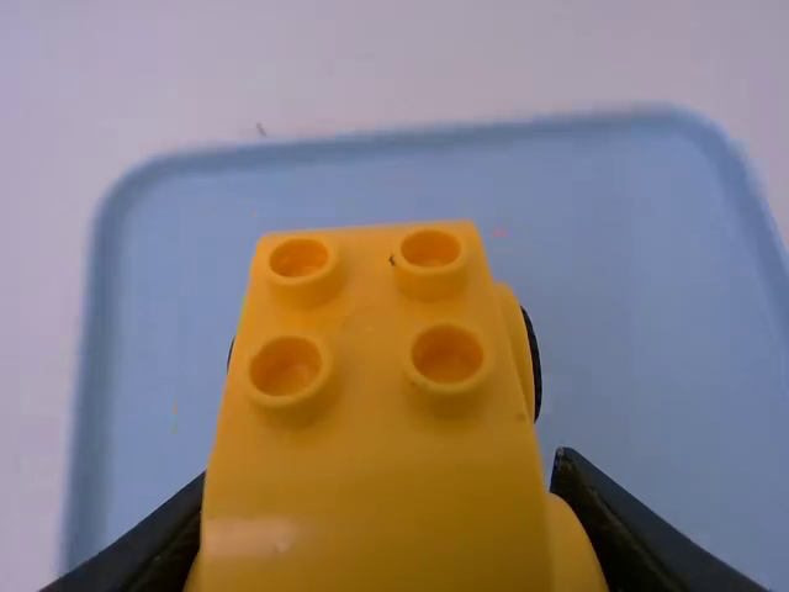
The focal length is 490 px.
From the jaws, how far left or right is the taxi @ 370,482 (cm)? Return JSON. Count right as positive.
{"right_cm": -0.3}
